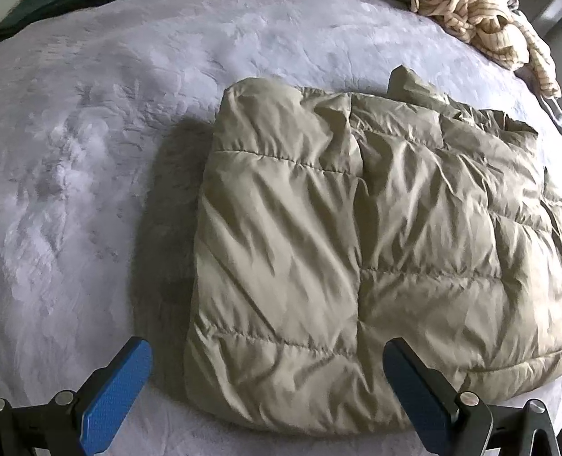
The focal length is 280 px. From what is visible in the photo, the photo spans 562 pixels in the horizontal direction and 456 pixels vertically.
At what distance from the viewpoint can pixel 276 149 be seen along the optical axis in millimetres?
176

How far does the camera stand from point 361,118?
0.669ft

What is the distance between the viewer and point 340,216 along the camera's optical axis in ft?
0.54

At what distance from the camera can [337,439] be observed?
14.7 cm

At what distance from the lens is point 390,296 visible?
0.510 feet

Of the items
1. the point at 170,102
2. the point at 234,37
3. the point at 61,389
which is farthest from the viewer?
the point at 234,37

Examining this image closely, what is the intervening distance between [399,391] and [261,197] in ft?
0.40

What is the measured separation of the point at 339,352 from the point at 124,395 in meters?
0.12

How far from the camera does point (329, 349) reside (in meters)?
0.14

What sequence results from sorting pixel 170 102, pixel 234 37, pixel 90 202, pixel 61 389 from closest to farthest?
pixel 61 389 → pixel 90 202 → pixel 170 102 → pixel 234 37

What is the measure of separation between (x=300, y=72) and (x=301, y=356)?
294 mm

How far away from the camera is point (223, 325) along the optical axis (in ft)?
0.45

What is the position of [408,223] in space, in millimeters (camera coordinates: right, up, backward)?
(80, 4, -162)

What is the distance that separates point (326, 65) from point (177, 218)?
25.6 cm

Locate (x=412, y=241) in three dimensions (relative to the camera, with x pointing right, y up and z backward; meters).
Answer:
(0.083, -0.007, -0.160)

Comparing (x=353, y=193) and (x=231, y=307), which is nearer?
(x=231, y=307)

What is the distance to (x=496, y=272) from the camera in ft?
0.51

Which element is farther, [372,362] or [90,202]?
[90,202]

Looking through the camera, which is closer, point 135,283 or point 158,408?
point 158,408

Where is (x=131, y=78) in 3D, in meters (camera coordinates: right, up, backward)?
(-0.161, 0.172, -0.244)

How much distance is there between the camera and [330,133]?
187 millimetres

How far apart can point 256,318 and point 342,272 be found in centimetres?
5.7

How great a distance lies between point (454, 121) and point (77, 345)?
36.4 cm
